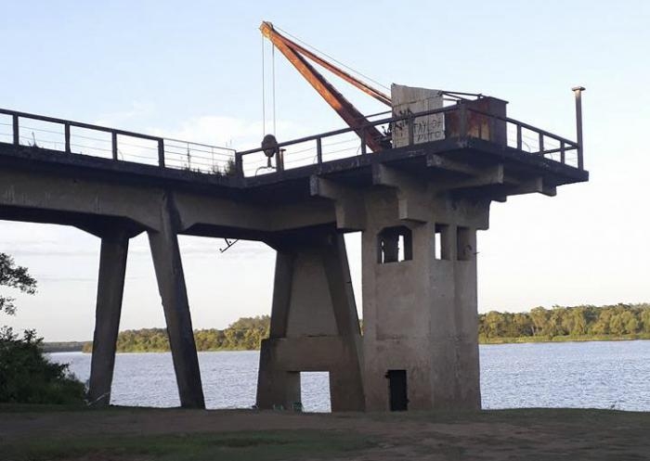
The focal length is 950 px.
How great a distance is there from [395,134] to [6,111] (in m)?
12.5

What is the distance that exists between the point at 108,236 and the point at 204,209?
11.3 ft

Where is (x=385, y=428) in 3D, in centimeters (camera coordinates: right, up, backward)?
(120, -390, -1869)

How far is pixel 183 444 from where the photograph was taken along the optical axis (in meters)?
16.1

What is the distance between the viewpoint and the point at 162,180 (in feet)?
101

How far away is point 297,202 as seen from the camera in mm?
34781

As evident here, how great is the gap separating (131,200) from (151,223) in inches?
40.8

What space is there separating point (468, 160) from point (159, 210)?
1013 centimetres

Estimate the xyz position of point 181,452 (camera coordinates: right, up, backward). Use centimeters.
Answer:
(-231, -357, -1527)

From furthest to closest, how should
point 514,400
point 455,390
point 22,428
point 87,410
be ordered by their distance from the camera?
1. point 514,400
2. point 455,390
3. point 87,410
4. point 22,428

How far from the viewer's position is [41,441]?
16.9 m

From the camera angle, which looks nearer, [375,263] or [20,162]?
[20,162]

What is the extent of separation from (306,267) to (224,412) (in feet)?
49.0

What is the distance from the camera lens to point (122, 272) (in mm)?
31203

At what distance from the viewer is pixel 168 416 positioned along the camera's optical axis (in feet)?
74.6

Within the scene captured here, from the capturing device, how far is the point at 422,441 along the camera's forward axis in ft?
53.7

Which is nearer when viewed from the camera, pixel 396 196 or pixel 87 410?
pixel 87 410

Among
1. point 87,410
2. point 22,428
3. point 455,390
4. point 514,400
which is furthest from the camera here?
point 514,400

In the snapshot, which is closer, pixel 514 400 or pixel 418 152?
pixel 418 152

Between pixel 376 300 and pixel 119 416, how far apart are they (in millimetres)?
11491

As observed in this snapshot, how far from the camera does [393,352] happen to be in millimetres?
31328

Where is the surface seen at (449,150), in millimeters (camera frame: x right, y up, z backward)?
(3603, 2304, -27359)

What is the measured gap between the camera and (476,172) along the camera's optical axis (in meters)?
29.6
